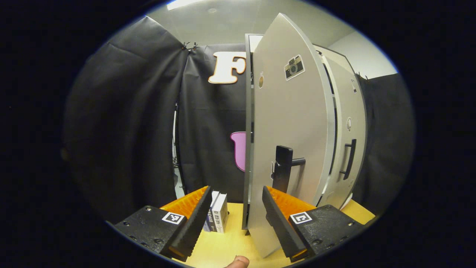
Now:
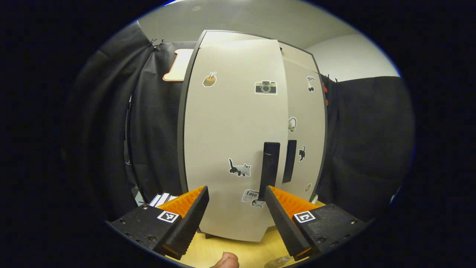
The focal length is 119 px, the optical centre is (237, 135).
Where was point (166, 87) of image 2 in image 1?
[211, 90]
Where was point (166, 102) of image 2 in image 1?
[215, 103]
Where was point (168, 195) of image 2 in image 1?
[218, 193]
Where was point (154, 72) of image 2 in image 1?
[196, 75]
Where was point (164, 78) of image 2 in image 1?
[210, 80]
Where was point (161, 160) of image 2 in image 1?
[211, 160]
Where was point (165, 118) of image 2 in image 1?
[215, 119]
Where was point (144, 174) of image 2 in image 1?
[191, 173]
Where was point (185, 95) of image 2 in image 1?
[250, 97]
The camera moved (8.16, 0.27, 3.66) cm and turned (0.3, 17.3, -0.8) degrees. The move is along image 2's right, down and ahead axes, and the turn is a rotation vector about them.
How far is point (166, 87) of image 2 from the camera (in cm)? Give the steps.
Same point in image 1: (211, 90)
Lens distortion: too large to triangulate
Estimated depth ≈ 53.8 cm
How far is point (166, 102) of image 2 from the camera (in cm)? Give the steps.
Same point in image 1: (215, 103)
Lens distortion: too large to triangulate
Estimated depth ≈ 55.2 cm
